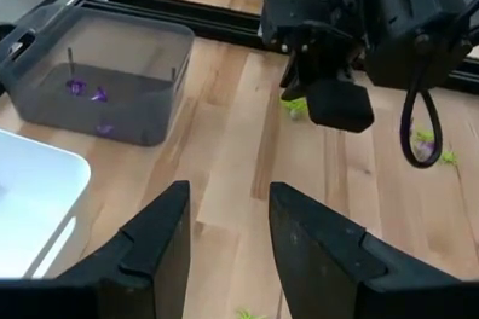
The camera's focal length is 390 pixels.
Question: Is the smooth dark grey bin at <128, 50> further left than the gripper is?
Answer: Yes

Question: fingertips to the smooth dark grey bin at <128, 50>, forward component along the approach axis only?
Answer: 42.2 centimeters

